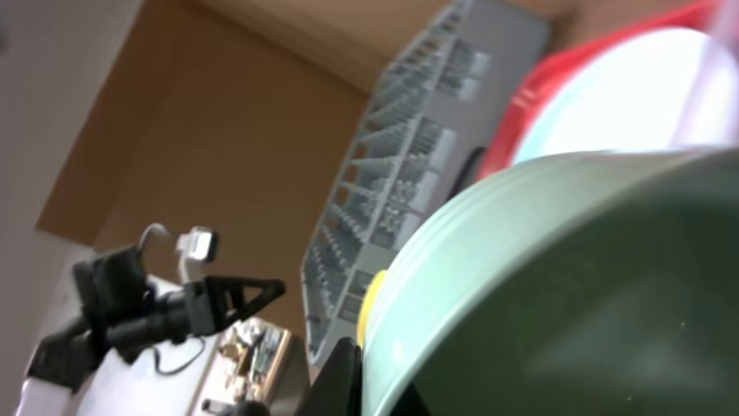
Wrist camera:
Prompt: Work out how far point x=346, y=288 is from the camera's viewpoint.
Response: 0.457 m

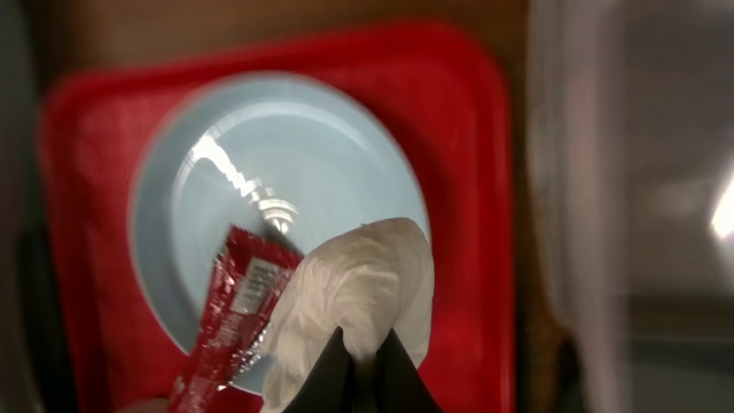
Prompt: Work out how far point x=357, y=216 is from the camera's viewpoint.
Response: 0.213 m

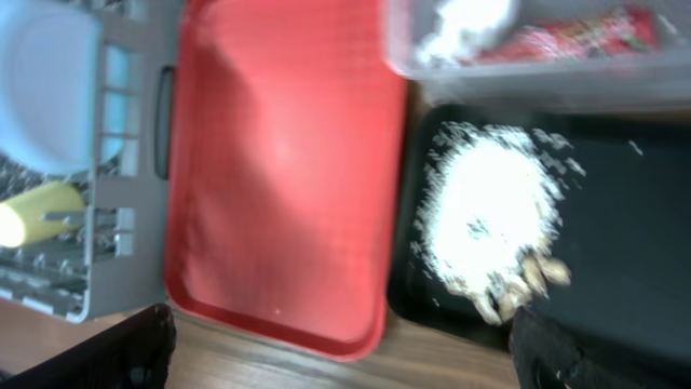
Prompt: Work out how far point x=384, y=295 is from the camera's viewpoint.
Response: 0.302 m

